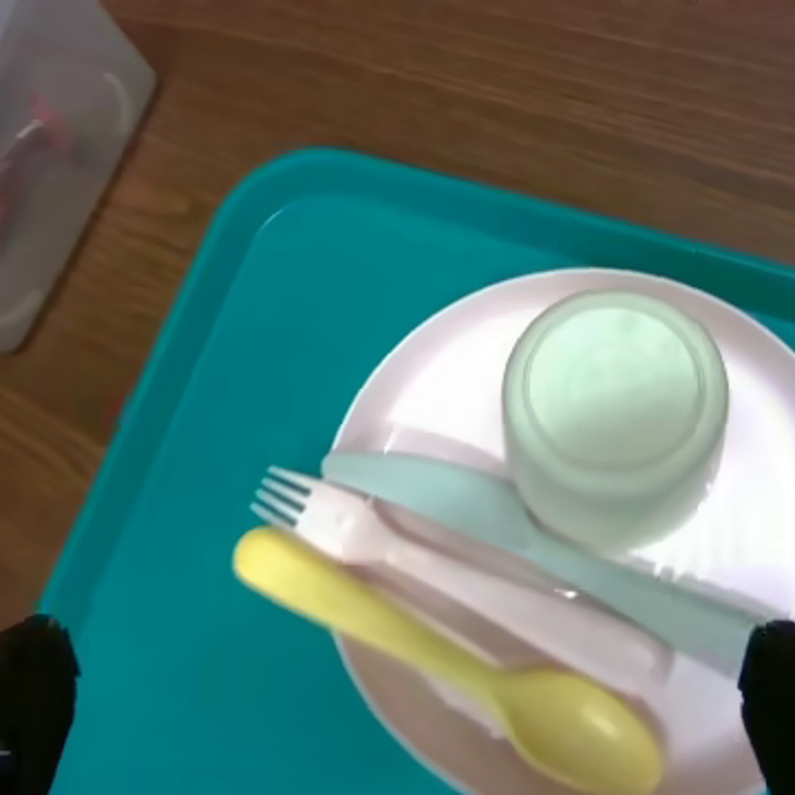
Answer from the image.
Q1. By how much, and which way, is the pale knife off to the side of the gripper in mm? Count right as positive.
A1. 63

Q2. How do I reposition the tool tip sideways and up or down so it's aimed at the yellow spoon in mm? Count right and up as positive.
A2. 9, -112

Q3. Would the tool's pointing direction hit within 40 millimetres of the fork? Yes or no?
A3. no

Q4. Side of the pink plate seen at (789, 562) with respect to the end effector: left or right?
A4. right

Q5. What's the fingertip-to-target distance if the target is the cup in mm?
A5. 113

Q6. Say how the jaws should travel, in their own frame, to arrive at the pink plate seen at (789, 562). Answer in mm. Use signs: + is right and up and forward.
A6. 126, -77, 120

